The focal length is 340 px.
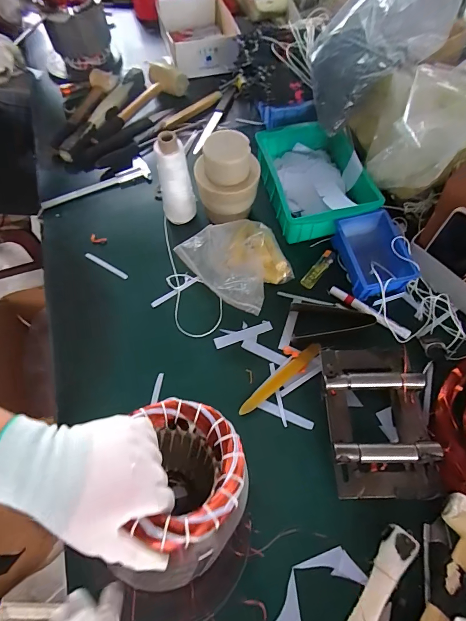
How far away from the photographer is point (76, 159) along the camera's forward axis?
751 millimetres

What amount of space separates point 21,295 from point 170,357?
0.670 meters

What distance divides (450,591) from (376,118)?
0.740m

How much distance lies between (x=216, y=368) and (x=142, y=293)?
0.192 m

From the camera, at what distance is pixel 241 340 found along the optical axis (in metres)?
0.568

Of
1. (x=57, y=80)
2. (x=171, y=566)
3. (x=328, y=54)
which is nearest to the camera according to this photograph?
(x=171, y=566)

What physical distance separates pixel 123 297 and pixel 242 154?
0.312m

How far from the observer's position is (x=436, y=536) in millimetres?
435

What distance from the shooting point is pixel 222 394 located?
1.735ft

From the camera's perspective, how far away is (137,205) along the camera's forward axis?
27.69 inches

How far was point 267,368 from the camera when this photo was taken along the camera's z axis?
1.789ft

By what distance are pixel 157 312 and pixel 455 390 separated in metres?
0.479

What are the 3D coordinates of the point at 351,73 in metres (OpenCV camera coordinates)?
(0.207, -0.413, 0.598)

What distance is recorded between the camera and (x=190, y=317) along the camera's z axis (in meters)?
0.589

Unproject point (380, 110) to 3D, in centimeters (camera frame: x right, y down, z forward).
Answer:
(27.8, -37.7, 64.7)

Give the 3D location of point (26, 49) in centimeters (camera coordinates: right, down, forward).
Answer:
(-50.0, -63.3, 83.5)

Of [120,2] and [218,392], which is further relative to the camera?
[120,2]

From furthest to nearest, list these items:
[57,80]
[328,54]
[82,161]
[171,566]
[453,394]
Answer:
[57,80] > [82,161] > [328,54] > [453,394] > [171,566]

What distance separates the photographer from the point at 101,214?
2.277ft

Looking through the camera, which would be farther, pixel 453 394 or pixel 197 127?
pixel 197 127

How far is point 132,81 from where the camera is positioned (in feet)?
2.700

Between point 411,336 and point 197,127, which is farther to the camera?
point 197,127

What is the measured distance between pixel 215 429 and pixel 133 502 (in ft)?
0.350
